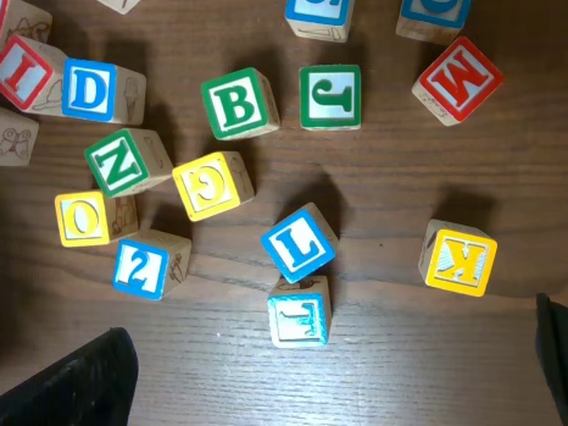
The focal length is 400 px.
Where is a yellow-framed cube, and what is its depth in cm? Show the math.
Location: (96, 217)
Endpoints: (94, 190), (100, 245)
Size in pixels = sqrt((100 - 94)^2 + (245 - 190)^2) = 55 px
True size ≈ 3.0 cm
Distance from the camera = focal length * true size / size in pixels = 400 * 3.0 / 55 = 21.8 cm
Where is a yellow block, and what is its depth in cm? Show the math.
Location: (465, 250)
Endpoints: (431, 255), (490, 270)
Size in pixels = sqrt((490 - 431)^2 + (270 - 255)^2) = 61 px
True size ≈ 3.0 cm
Distance from the camera = focal length * true size / size in pixels = 400 * 3.0 / 61 = 19.7 cm
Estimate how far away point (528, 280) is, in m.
0.226
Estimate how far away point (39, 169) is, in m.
0.249
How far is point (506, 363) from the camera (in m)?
0.234
